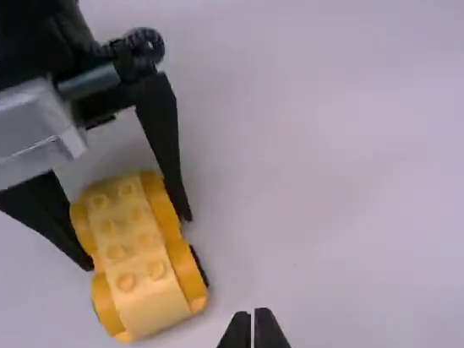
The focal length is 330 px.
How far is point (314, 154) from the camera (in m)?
0.244
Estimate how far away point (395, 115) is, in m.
0.259
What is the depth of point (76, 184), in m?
0.235
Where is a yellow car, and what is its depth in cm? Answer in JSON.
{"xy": [133, 245], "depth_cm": 17.3}
